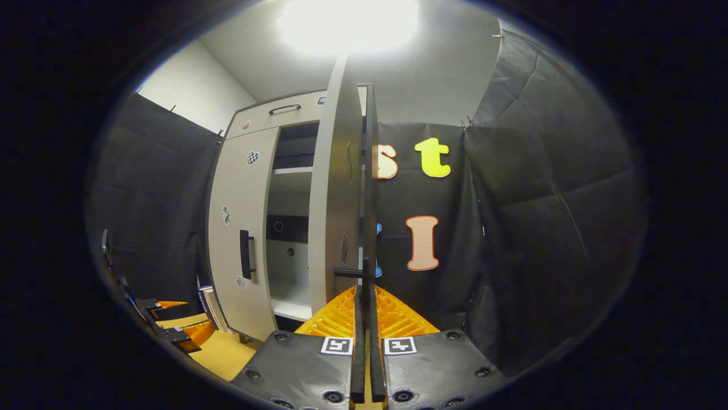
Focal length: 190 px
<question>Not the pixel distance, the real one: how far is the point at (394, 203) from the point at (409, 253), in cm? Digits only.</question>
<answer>29.7</answer>
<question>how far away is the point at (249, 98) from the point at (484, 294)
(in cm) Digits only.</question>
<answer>294.3</answer>
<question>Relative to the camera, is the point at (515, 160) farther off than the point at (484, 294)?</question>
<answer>Nope</answer>
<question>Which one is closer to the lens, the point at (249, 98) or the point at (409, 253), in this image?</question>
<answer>point at (409, 253)</answer>
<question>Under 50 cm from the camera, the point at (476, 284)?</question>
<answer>Nope</answer>
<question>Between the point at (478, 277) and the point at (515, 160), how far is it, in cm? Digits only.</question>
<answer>69.0</answer>
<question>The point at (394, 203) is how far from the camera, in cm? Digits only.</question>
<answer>90.7</answer>
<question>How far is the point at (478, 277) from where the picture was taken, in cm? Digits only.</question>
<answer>77.9</answer>
